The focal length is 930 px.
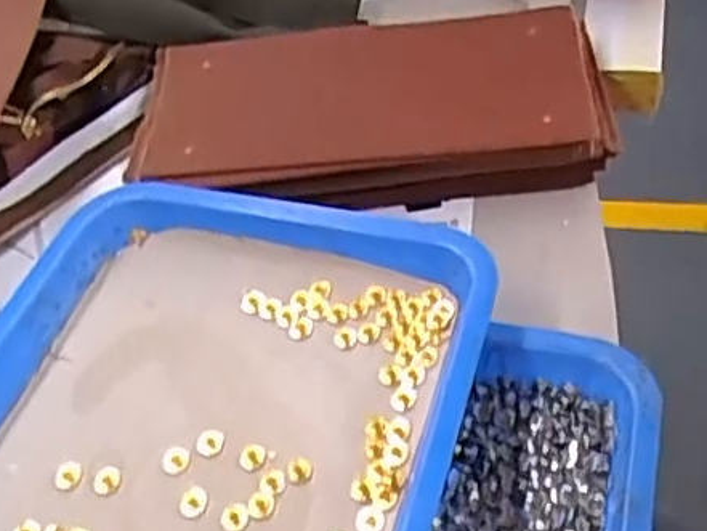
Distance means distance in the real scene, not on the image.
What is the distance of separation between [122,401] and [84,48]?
0.252m

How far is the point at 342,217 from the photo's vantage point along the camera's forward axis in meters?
0.462

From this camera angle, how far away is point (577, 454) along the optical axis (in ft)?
1.368

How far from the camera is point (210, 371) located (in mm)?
447

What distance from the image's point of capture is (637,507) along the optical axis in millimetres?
375

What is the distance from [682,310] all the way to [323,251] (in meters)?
1.143

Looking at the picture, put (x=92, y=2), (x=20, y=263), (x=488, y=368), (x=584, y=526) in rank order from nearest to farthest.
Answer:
(x=584, y=526) < (x=488, y=368) < (x=20, y=263) < (x=92, y=2)

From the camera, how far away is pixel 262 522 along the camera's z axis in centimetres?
39.6

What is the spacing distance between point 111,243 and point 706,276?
1.139m

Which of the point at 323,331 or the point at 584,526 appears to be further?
the point at 323,331

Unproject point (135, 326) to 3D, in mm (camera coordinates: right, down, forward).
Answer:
(-106, 29, 471)

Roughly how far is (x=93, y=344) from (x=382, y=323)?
14.0 cm

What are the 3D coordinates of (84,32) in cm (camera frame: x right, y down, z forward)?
(-17.2, -15.0, 60.4)

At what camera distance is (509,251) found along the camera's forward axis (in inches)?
20.68

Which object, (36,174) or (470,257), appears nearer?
(470,257)

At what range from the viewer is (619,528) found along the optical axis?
0.383m

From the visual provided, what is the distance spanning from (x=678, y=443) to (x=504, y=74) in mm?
1248

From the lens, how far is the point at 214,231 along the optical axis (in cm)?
48.7

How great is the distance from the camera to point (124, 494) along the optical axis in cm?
41.3

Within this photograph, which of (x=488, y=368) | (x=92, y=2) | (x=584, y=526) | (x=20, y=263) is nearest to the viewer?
(x=584, y=526)

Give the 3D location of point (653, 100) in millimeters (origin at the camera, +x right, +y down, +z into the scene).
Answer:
(190, -104, 571)

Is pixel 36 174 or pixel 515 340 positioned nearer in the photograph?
pixel 515 340

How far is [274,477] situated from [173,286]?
0.411 feet
